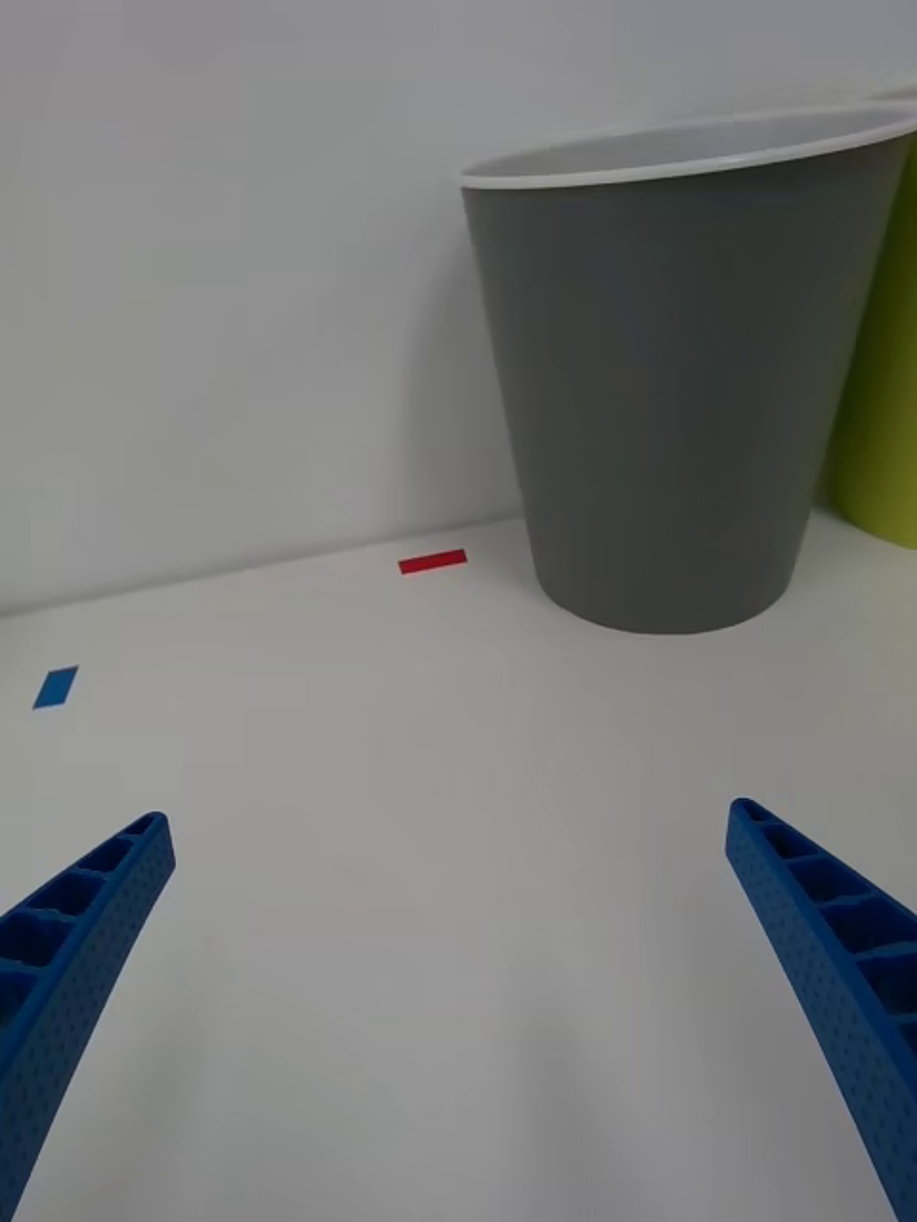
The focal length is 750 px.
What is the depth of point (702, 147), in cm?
41.7
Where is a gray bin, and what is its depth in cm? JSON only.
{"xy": [673, 358], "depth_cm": 31.7}
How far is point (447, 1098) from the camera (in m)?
0.236
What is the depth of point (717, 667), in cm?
38.9
